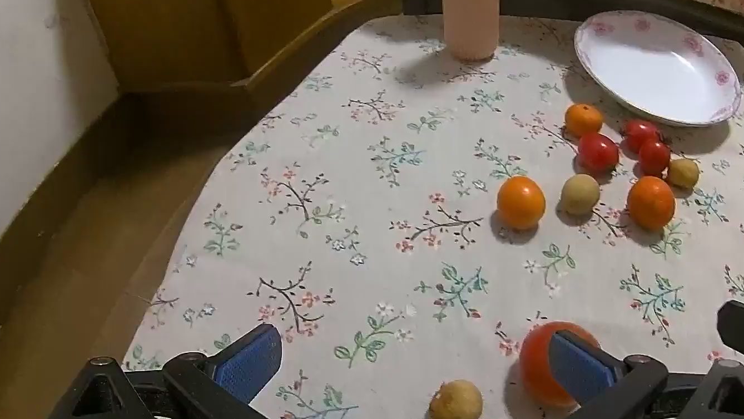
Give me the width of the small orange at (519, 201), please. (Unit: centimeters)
I'd estimate 3.2 cm.

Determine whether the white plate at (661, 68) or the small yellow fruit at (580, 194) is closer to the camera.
the small yellow fruit

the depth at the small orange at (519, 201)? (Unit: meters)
Roughly 0.259 m.

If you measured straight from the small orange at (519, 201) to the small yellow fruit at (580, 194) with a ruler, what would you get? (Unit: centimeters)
4.6 cm or so.

